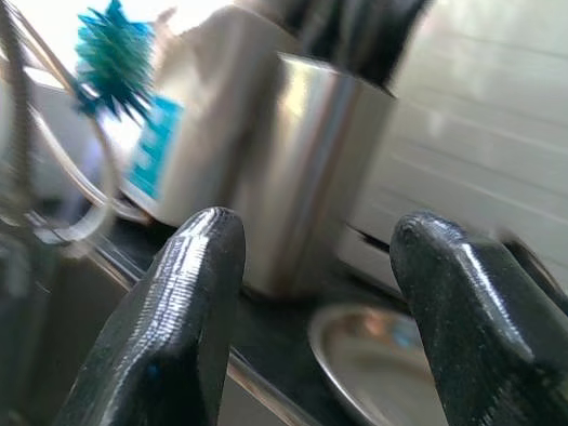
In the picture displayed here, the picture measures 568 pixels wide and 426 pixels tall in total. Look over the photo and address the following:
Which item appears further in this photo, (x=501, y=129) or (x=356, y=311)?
(x=501, y=129)

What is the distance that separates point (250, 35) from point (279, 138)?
106 mm

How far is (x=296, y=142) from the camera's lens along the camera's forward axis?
1.330 ft

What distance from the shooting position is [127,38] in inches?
12.79

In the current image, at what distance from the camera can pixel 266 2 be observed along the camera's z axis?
16.54 inches

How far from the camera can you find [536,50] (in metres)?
0.558

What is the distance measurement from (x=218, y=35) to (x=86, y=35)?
0.137 metres

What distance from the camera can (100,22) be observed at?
31.1 cm

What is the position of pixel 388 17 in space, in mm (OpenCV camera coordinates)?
(102, -190, 414)

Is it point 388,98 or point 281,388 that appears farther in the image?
point 388,98

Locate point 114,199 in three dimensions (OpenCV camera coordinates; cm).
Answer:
(-14.2, -1.1, 36.4)

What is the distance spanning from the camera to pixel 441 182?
612 mm

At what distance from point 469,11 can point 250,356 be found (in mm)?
557

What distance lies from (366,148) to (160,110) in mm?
213

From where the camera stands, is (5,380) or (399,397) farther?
(5,380)

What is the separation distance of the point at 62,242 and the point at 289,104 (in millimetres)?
229

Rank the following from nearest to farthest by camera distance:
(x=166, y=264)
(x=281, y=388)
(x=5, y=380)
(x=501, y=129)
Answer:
(x=166, y=264), (x=281, y=388), (x=5, y=380), (x=501, y=129)

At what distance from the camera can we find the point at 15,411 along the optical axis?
0.465 metres

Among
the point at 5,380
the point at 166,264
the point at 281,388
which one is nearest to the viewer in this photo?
the point at 166,264

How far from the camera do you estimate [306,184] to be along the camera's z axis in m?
0.413

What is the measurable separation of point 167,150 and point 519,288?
407mm

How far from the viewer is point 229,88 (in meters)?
0.417

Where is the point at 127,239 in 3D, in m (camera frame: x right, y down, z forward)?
(-0.158, 0.027, 0.440)
